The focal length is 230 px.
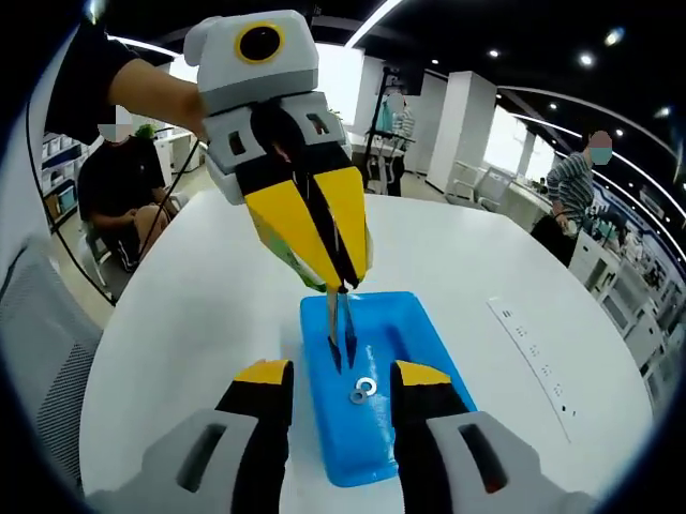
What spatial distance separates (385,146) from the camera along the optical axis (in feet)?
6.32

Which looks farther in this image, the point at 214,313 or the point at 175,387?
the point at 214,313

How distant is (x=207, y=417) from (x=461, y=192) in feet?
13.04

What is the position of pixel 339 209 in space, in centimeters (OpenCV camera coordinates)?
(-0.2, -2.0, 8.6)

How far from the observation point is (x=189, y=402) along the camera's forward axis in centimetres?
13.9

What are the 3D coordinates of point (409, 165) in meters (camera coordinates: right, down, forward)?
(1.337, -1.961, 4.197)

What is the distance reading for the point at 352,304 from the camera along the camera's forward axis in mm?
221

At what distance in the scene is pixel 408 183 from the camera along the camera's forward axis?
375.2 cm

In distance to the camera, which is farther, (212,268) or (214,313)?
(212,268)

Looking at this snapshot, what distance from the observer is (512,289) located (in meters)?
0.36

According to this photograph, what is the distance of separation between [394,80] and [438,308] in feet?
5.90

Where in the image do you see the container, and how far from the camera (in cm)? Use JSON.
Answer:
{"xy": [325, 439], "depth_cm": 14.0}

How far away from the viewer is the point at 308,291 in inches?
11.27

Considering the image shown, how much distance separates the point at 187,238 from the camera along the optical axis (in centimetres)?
33.8

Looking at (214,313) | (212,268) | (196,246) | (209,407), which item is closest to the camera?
(209,407)

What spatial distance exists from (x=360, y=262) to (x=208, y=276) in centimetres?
27.5

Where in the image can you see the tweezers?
(333,320)

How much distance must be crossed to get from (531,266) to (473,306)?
1.163 feet

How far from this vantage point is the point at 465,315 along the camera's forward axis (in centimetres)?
29.0
